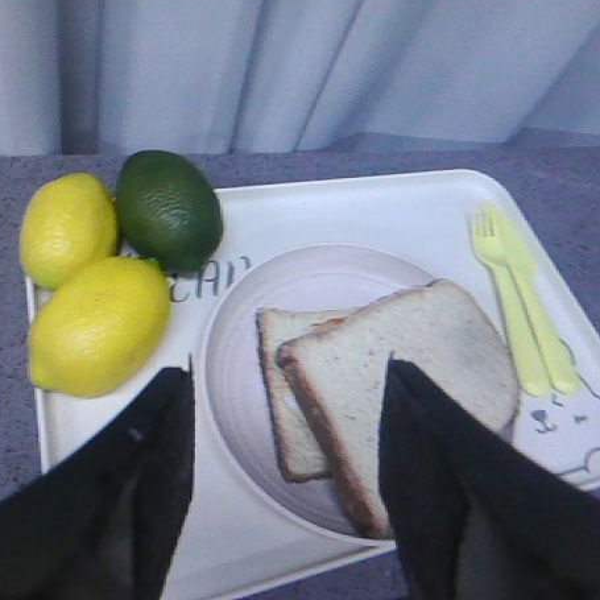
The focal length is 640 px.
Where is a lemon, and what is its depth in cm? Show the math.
Pixel: (98, 329)
Edges: (34, 384), (161, 273)
Size in pixels = sqrt((161 - 34)^2 + (384 - 273)^2) = 169 px
True size ≈ 8.8 cm
Distance from the camera = focal length * true size / size in pixels = 640 * 8.8 / 169 = 33.3 cm
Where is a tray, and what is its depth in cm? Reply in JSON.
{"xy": [409, 216], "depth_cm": 51.0}
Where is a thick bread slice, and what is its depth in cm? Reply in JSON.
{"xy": [433, 326], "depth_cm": 38.3}
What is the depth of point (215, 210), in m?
0.403
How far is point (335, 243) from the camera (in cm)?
46.5
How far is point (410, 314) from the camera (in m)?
0.381
